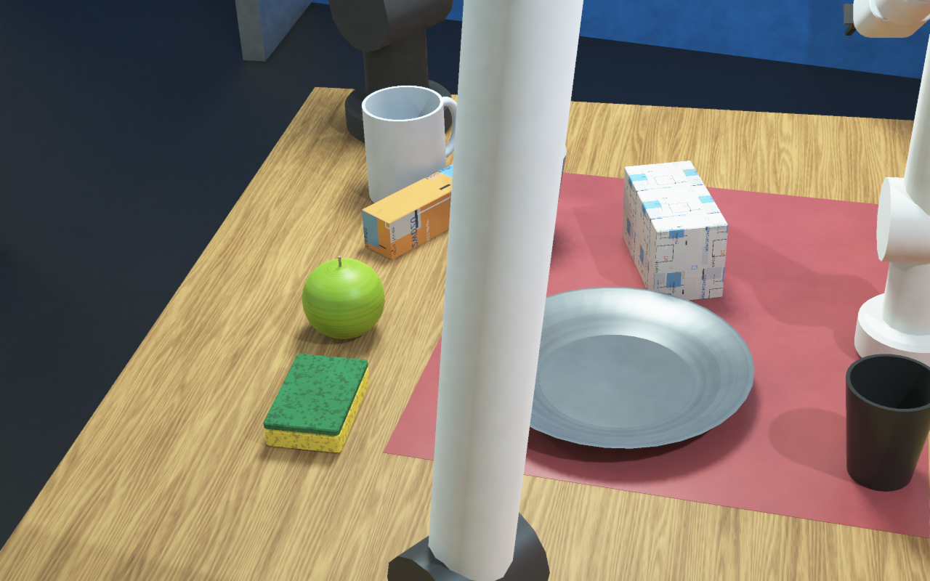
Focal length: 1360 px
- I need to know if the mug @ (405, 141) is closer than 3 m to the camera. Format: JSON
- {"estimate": true}
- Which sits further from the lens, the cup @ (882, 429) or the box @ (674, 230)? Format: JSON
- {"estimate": "box"}
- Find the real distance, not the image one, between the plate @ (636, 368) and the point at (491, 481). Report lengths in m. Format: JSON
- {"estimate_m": 0.441}
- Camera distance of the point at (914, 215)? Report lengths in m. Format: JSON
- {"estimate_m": 1.073}
